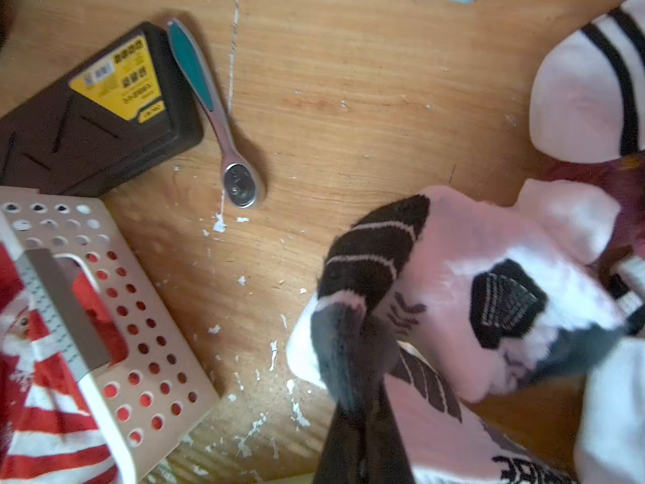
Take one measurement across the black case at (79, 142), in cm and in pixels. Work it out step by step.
Actual size ≈ 9.2 cm
Edge pixels: (50, 85), (105, 191)
Apparent size = √((105 − 50)² + (191 − 85)²) = 119 px
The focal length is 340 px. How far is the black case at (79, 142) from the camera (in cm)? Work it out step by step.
Depth = focal length × actual size / apparent size = 340 × 9.2 / 119 = 26.3 cm
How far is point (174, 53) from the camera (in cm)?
25.9
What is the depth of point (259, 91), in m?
0.26
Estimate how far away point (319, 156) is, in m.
0.24
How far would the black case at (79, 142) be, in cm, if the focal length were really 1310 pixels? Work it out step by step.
Depth = focal length × actual size / apparent size = 1310 × 9.2 / 119 = 101.3 cm
